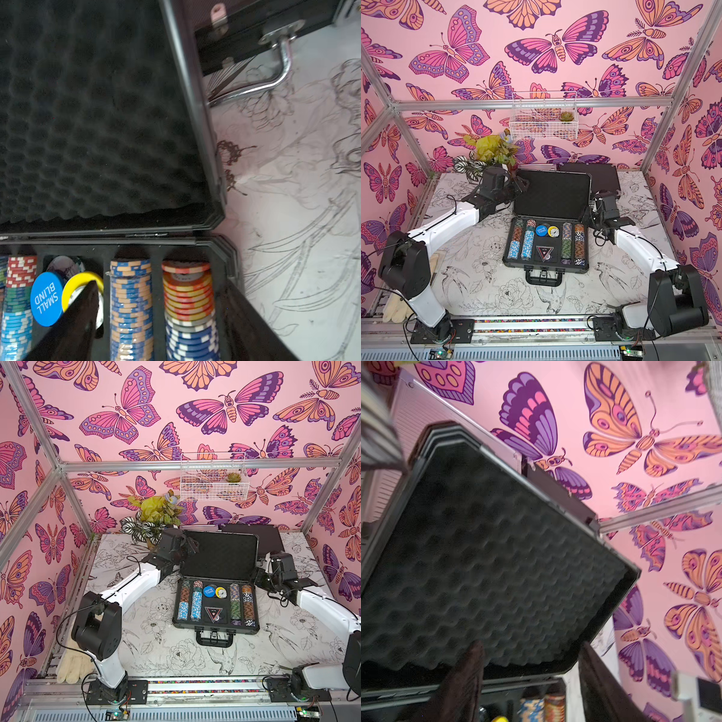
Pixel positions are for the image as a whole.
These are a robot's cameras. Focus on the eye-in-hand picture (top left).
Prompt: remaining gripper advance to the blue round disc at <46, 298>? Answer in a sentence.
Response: The fingertips would draw even with the blue round disc at <46, 298> after a forward move of 7.7 cm.

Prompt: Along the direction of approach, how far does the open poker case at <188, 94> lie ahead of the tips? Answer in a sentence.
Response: The along-axis distance from the fingertips to the open poker case at <188, 94> works out to 5.7 cm.

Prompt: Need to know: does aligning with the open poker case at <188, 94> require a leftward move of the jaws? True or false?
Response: False

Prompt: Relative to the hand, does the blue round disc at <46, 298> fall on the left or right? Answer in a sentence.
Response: To line up with the blue round disc at <46, 298>, the gripper must shift left.

